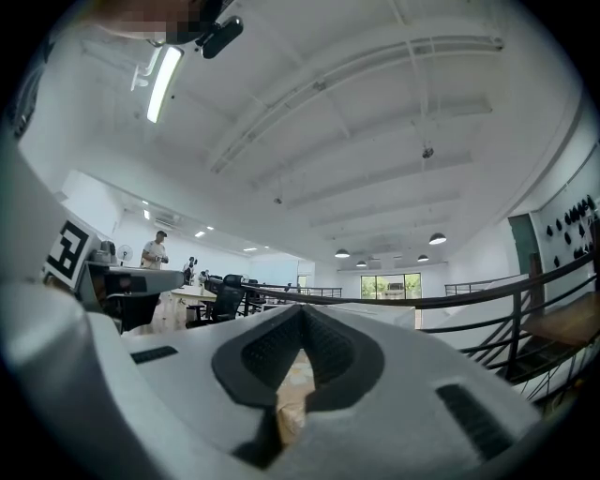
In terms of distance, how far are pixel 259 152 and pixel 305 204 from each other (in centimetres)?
228.7

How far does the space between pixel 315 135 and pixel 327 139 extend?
0.843ft

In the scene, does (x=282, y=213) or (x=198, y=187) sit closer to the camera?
(x=198, y=187)

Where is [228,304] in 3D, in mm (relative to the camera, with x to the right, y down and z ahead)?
(-1002, 939, 1720)

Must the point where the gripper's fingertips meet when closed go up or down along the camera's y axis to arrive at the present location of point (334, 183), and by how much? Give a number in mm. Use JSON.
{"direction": "up", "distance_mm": 1518}

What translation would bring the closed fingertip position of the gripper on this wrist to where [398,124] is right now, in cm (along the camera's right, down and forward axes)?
(176.9, -207.3, 173.2)

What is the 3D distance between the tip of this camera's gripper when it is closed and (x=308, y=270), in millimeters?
6611

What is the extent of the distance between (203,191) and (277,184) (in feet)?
6.555

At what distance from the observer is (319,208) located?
4879 mm

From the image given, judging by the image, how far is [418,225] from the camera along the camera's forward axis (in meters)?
4.539

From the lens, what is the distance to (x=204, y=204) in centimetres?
321.1

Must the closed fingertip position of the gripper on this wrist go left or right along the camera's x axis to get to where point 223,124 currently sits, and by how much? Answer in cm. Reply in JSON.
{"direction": "left", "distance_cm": 141.5}

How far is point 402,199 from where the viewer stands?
3786 mm

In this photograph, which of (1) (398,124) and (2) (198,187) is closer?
(1) (398,124)

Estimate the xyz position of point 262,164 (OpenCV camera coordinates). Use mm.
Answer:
(-935, -1727, 3128)

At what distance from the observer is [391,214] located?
4420 millimetres

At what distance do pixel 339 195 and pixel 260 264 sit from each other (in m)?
5.042

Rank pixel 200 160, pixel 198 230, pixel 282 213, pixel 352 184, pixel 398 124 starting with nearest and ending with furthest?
1. pixel 398 124
2. pixel 200 160
3. pixel 352 184
4. pixel 282 213
5. pixel 198 230

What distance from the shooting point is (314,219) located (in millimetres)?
5640

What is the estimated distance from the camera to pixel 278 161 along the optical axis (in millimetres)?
3052

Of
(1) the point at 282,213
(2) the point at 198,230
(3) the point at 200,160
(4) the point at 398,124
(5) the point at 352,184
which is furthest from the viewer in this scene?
(2) the point at 198,230

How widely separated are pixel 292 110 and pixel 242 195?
2.731 meters

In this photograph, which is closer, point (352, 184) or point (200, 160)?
point (200, 160)

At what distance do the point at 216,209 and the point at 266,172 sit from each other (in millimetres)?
1685

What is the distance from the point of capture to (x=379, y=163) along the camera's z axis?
2.853 metres

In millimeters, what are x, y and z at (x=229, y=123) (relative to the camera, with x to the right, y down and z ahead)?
(-1302, -2055, 2001)

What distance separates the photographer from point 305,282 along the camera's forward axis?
6393mm
